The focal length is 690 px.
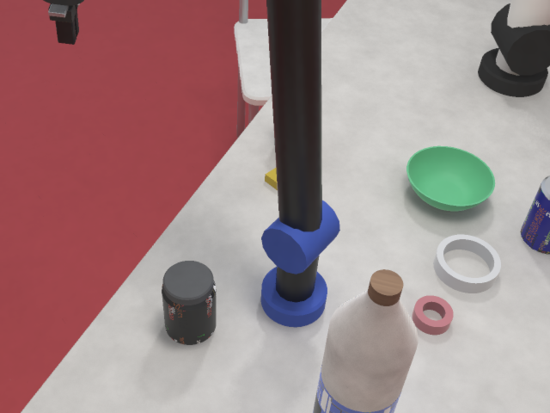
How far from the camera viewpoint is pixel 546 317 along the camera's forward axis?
39.20 inches

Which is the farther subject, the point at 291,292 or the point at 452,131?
the point at 452,131

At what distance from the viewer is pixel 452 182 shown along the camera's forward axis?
1182 millimetres

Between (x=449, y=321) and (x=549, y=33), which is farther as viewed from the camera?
(x=549, y=33)

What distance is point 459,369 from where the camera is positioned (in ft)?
3.042

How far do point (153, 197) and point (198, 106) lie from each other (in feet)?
1.660

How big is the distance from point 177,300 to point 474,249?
0.482m

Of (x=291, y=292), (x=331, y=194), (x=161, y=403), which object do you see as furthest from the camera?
(x=331, y=194)

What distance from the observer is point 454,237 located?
3.495 ft

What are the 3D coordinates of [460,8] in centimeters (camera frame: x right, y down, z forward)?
(43.3, -46.3, 161.7)

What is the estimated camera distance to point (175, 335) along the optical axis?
917 mm

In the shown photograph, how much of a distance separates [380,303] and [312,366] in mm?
322

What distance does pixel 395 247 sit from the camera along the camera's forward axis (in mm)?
1076

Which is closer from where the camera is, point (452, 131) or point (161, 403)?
point (161, 403)

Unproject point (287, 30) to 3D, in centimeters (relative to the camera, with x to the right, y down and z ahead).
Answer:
(1.2, -17.2, 67.6)

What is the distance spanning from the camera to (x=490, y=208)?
3.768 ft

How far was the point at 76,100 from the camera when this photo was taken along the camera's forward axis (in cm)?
258.3

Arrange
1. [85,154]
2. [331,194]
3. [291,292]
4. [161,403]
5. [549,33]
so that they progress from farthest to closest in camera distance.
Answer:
[85,154], [549,33], [331,194], [291,292], [161,403]

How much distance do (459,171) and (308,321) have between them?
418 millimetres

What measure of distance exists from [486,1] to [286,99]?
43.61 inches

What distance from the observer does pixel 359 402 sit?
2.274 feet

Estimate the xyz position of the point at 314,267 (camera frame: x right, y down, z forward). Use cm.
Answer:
(5.3, 8.0, 91.1)

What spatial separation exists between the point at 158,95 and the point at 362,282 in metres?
1.785
